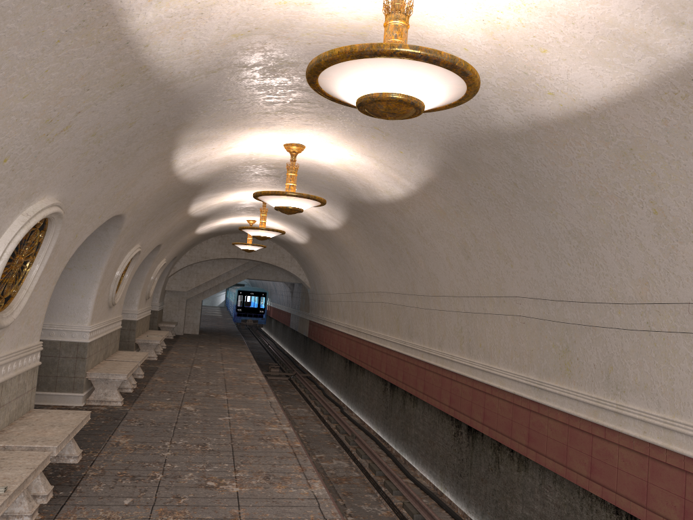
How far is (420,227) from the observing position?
9.16 m

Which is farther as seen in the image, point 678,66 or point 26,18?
point 678,66

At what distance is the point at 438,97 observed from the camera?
11.2ft

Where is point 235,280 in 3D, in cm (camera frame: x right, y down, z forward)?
(-453, 85, 2457)

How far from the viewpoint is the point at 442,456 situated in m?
9.74

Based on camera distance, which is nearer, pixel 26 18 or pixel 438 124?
pixel 26 18

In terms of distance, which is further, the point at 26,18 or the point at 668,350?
the point at 668,350

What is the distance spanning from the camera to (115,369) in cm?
987

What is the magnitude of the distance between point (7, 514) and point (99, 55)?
361cm

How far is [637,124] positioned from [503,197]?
2.30m

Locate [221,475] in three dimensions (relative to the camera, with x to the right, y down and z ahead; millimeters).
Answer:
(-1329, 2295, 6389)

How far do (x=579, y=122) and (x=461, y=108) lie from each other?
1.19 m

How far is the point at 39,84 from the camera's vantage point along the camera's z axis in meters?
3.49

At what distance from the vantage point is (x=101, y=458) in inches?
262

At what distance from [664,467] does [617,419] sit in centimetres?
65

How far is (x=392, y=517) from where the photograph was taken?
28.7 ft

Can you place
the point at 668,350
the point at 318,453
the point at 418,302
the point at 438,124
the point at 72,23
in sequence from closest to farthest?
the point at 72,23 → the point at 668,350 → the point at 438,124 → the point at 418,302 → the point at 318,453

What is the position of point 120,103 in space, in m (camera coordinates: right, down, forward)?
(-1.74, -1.21, 4.63)

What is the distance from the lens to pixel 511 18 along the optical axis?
3.93 m

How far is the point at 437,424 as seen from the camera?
33.1 ft

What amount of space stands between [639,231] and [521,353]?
284 centimetres

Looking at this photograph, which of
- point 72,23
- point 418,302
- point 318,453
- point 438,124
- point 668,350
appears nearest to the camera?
point 72,23

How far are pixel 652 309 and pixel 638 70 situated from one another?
85.7 inches
